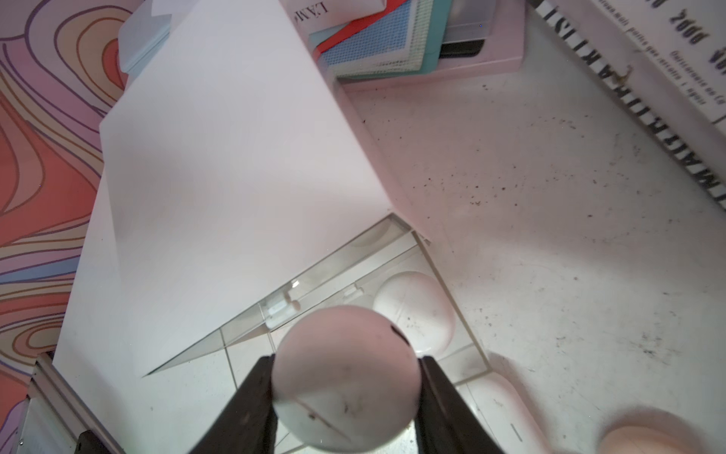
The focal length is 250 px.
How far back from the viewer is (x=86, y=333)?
0.42m

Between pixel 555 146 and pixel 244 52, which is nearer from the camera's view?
pixel 244 52

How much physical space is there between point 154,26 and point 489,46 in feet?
1.54

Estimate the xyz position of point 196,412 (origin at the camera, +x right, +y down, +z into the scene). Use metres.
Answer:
(-0.183, 0.206, 0.302)

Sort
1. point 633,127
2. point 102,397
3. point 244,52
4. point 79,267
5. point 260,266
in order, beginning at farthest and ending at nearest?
point 79,267 → point 102,397 → point 633,127 → point 244,52 → point 260,266

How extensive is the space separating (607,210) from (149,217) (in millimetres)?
295

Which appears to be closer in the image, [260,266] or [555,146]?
[260,266]

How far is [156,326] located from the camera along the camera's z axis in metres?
0.13

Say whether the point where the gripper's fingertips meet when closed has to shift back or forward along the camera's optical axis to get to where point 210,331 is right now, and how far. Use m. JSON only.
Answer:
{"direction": "forward", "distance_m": 0.022}

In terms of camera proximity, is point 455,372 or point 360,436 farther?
point 455,372

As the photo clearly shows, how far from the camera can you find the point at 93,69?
45.8 centimetres

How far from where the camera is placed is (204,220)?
0.418 feet

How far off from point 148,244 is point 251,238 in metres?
0.08

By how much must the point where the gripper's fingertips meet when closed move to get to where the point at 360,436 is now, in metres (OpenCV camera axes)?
(0.002, 0.004, -0.024)

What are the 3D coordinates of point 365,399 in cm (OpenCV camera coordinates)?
(0.4, 4.5, 7.2)

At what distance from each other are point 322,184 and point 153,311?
114mm

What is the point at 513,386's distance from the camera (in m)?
0.19

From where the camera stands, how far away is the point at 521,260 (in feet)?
0.63

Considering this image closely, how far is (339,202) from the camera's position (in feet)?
0.32

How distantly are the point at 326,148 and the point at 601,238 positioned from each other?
201 millimetres

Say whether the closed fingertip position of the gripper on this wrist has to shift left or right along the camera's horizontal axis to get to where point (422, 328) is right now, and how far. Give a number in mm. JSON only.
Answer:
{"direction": "right", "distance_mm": 40}

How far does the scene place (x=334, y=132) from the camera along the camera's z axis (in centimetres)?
10.3

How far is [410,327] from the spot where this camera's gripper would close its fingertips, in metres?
0.06

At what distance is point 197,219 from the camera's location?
12.9cm

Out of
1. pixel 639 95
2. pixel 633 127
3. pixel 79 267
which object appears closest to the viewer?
pixel 639 95

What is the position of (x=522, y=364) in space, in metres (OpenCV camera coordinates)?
(0.125, 0.093, 0.185)

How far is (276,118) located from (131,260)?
0.388 feet
